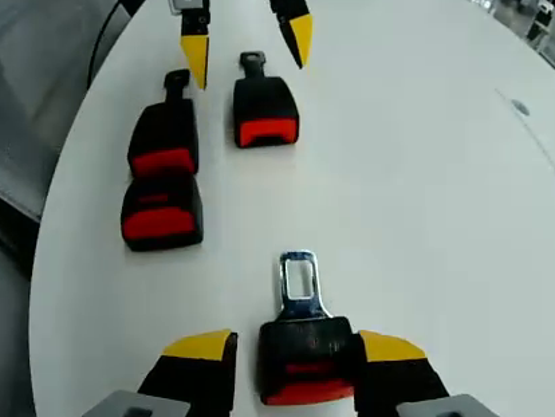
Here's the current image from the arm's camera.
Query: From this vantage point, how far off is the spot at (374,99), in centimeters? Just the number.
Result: 27.3
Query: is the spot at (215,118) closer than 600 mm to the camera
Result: Yep.
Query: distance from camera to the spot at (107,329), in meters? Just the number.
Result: 0.149
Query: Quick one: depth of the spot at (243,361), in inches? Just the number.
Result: 5.8
